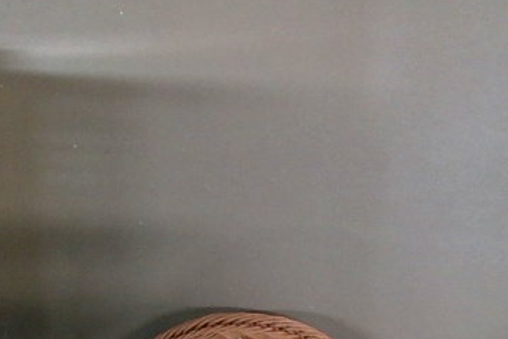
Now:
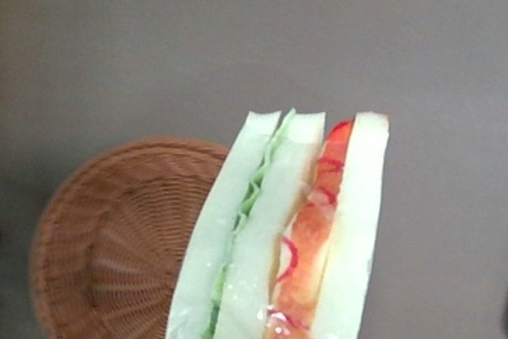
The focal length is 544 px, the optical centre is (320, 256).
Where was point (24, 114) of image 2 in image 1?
[62, 294]
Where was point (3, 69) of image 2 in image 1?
[38, 252]
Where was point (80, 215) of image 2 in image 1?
out of view
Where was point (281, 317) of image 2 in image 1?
out of view
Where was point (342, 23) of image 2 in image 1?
[382, 175]
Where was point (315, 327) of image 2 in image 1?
out of view
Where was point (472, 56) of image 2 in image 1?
out of view
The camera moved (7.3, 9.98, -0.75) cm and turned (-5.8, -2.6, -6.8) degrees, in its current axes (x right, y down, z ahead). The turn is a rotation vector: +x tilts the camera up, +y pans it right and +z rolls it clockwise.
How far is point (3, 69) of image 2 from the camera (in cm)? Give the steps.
Same point in image 1: (38, 252)
Lens distortion: small
With the camera's turn undone = (38, 252) rotated by (5.8, 2.6, 6.8) degrees = (72, 166)
Shift in y = 166 − 69 = 97 px
Pixels from centre = 166 − 256 = -90 px
Depth = (focal length × move down − pixels from centre × move ahead) ÷ shift = (544 × 9.98 − (-90) × (-0.75)) ÷ 97 = (5429.12 − 67.5) ÷ 97 = 5361.62 ÷ 97 = 55.3 cm
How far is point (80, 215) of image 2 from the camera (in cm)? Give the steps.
Same point in image 1: out of view, so can't triangulate
Depth by eye ≈ 52.9 cm
